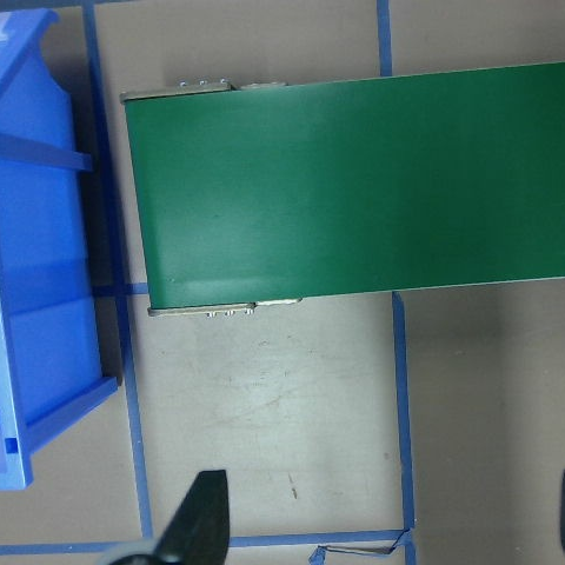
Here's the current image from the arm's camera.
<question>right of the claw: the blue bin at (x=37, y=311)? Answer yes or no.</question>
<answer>no</answer>
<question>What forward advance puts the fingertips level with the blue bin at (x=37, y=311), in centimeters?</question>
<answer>22.4</answer>
